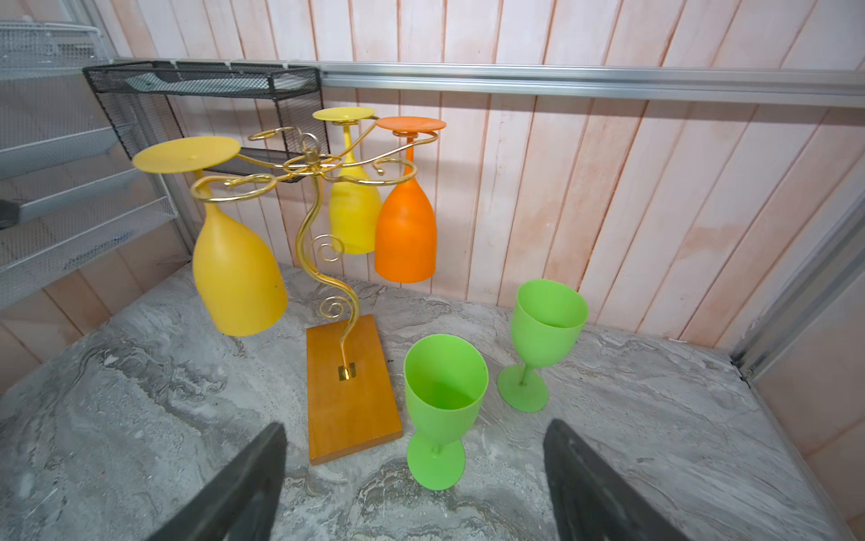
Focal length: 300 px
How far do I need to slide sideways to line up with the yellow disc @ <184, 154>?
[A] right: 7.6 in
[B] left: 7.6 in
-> B
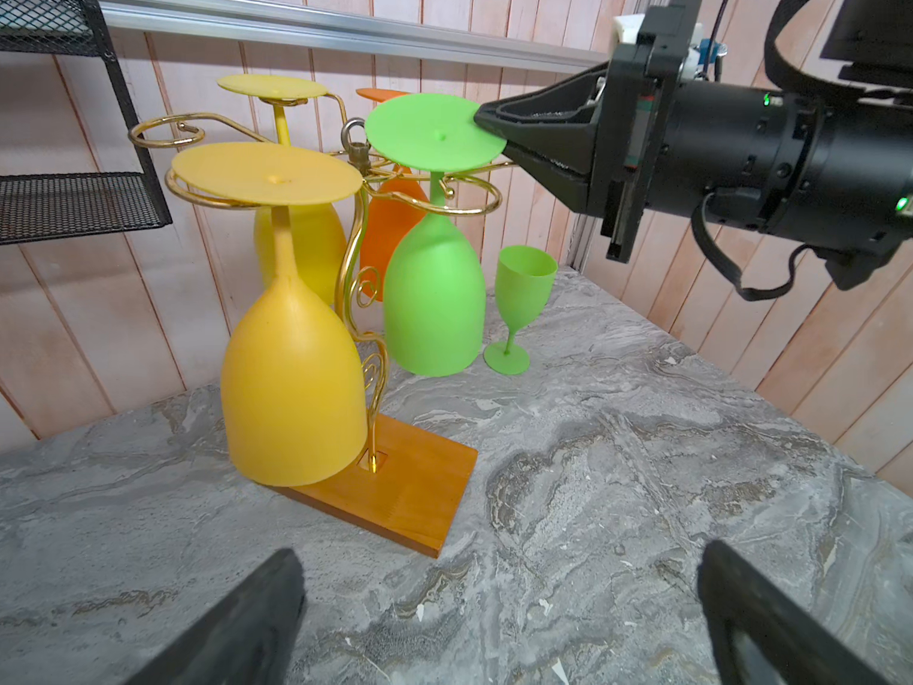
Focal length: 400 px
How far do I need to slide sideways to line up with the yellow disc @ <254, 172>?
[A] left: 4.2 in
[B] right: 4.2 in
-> A
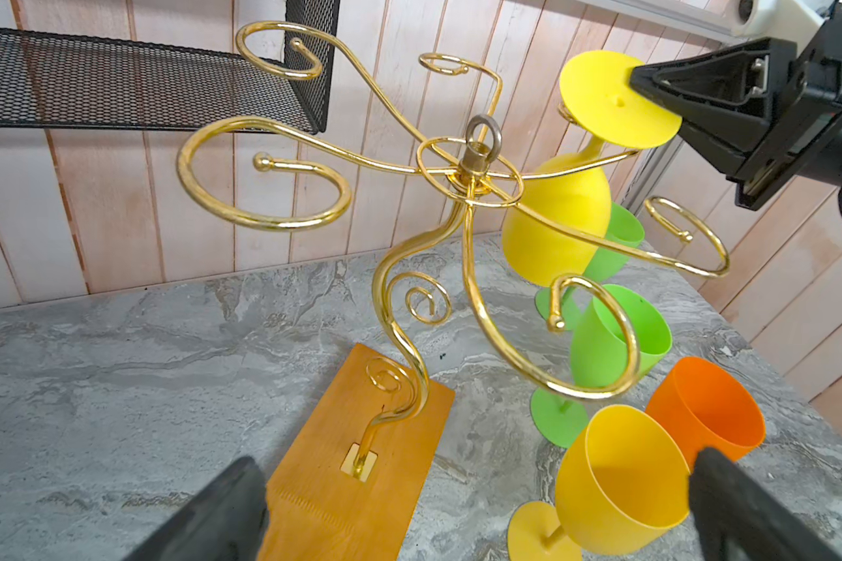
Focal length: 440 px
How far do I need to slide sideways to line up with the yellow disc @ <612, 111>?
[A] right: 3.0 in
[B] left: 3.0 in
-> A
